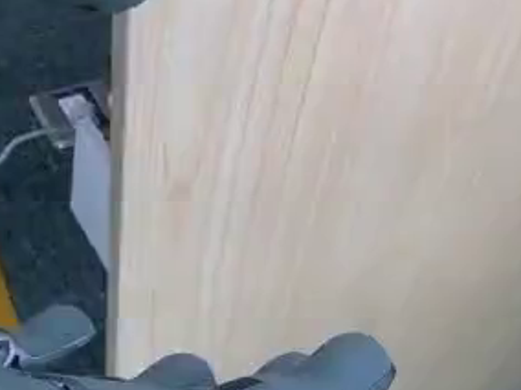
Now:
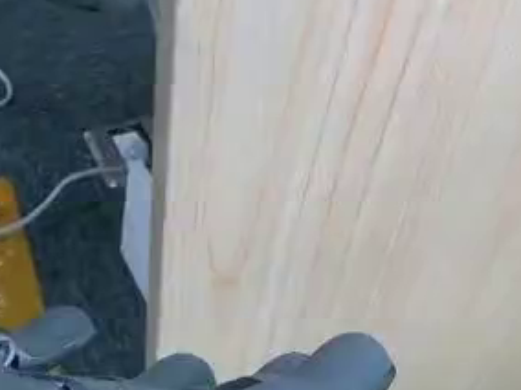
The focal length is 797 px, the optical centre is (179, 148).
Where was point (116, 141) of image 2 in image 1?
[61, 104]
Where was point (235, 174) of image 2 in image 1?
[187, 86]
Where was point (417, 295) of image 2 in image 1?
[352, 207]
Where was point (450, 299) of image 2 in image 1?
[382, 211]
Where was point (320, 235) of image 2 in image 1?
[264, 146]
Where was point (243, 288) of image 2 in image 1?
[196, 198]
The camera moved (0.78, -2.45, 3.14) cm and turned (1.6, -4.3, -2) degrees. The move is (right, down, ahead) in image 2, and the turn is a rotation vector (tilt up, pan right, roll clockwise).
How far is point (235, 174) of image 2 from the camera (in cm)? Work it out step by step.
Match in image 1: (187, 86)
Lens distortion: small
With the camera's turn undone = (187, 86) rotated by (-1.6, 4.3, 2) degrees = (249, 110)
Parallax in y = 110 - 174 = -64 px
Pixels from centre = 110 - 148 = -38 px
Depth = (focal length × move down - pixels from centre × move ahead) / parallax = (797 × (-2.45) - (-38) × 3.14) / (-64) = (-1952.65 - (-119.32)) / (-64) = -1833.33 / (-64) = 28.6 cm
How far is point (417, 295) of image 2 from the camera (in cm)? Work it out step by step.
Match in image 1: (352, 207)
Lens distortion: small
With the camera's turn undone = (352, 207) rotated by (-1.6, 4.3, 2) degrees = (414, 238)
Parallax in y = 238 - 295 = -57 px
Pixels from centre = 238 - 148 = 90 px
Depth = (focal length × move down - pixels from centre × move ahead) / parallax = (797 × (-2.45) - 90 × 3.14) / (-57) = (-1952.65 - 282.6) / (-57) = -2235.25 / (-57) = 39.2 cm
